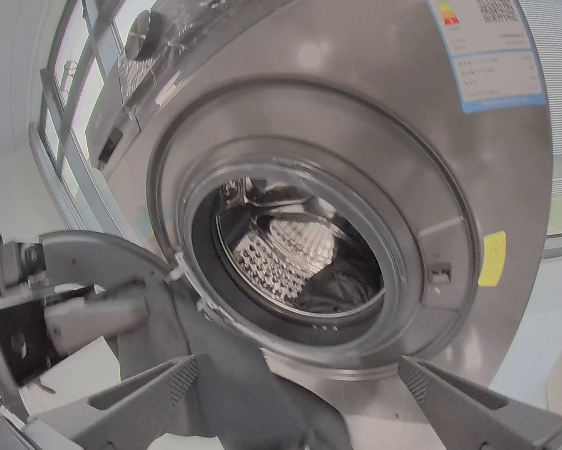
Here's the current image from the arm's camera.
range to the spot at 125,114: 232mm
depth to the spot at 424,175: 139mm
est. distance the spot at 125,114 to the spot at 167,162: 91mm
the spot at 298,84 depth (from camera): 149mm
